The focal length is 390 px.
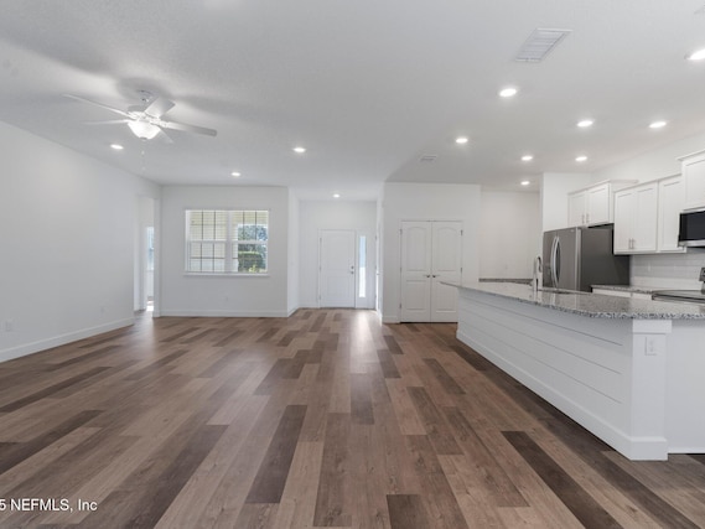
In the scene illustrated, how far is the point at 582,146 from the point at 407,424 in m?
4.38

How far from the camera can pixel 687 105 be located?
3.69m

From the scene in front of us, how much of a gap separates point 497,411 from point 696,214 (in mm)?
3236

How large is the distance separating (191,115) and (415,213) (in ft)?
14.7

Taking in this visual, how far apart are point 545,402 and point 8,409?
4295 mm

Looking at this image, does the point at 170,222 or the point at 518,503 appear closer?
the point at 518,503

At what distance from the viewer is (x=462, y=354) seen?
4.88 meters

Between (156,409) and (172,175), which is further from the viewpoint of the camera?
(172,175)

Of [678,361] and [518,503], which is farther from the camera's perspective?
[678,361]

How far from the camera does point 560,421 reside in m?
2.84

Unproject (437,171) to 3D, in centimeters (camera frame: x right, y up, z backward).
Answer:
(144, 156, -651)

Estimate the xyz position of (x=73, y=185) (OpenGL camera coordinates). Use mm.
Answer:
(-3979, 1131, -5581)

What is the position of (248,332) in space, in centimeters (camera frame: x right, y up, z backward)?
(-170, -111, -634)

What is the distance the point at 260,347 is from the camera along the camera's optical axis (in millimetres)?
5225

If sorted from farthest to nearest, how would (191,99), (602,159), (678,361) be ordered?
(602,159) → (191,99) → (678,361)

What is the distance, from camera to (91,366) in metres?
4.27

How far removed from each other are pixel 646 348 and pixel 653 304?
0.69m

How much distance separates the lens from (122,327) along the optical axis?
6.75m

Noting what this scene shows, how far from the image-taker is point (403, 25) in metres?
2.49

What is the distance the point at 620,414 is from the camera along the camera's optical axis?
2.40 meters

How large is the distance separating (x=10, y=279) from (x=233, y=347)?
8.70ft

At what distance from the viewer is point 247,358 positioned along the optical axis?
4612 millimetres

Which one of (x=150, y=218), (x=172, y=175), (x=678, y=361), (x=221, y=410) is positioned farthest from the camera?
(x=150, y=218)
